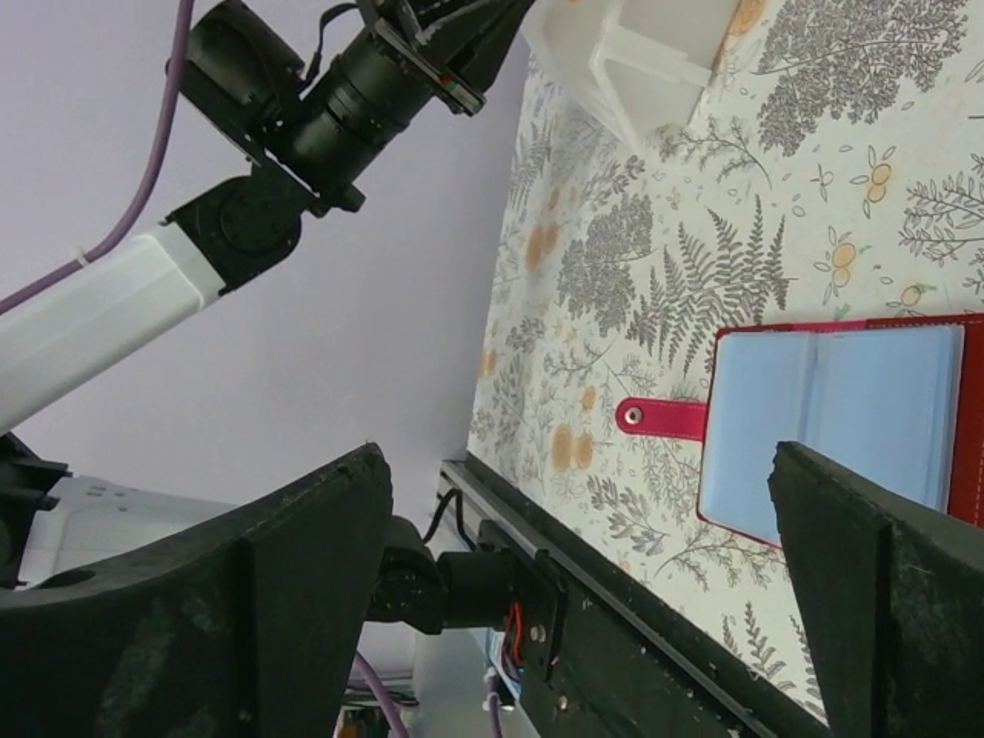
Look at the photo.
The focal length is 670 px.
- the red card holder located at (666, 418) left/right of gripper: right
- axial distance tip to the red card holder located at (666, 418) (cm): 14.0
